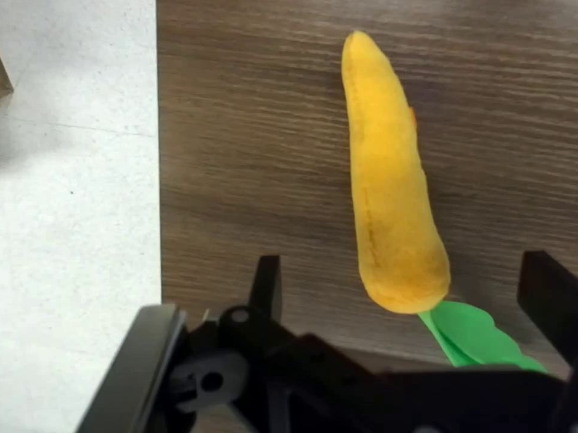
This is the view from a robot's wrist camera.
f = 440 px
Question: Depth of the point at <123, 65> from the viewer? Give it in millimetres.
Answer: 999

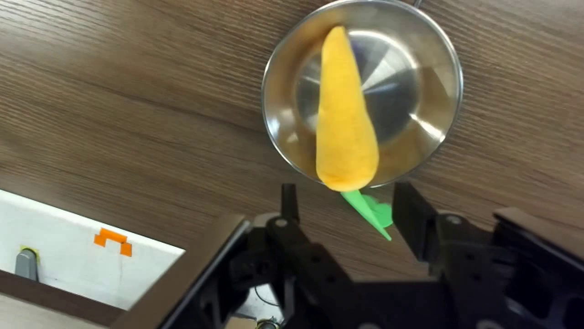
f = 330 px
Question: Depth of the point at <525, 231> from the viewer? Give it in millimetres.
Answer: 116

